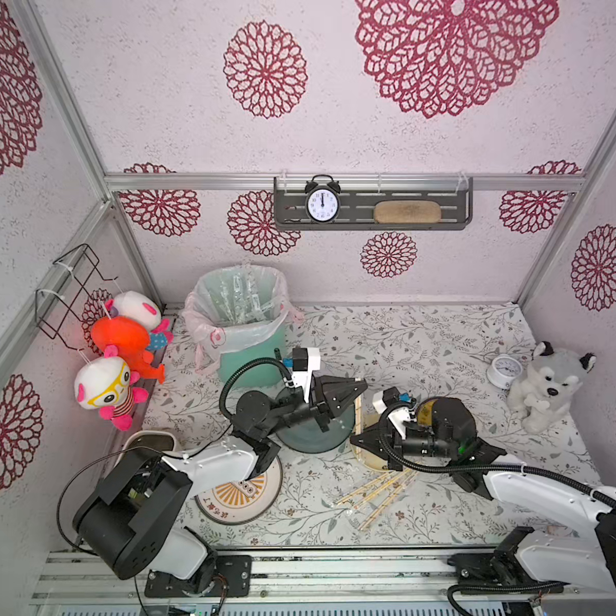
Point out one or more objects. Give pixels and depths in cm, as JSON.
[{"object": "white pink plush doll", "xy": [160, 330], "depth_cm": 104.4}, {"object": "husky plush toy", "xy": [544, 393], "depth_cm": 85.6}, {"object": "metal base rail", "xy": [499, 574], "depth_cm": 68.0}, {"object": "small white round gauge", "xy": [503, 369], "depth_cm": 103.1}, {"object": "red orange plush toy", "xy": [139, 358], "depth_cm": 98.2}]
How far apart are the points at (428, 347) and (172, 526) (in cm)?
85.6
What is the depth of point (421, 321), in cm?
120.0
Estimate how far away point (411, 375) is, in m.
1.071
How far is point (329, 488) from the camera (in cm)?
87.2
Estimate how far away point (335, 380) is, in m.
0.677
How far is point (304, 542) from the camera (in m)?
0.799
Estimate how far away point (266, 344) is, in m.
0.845
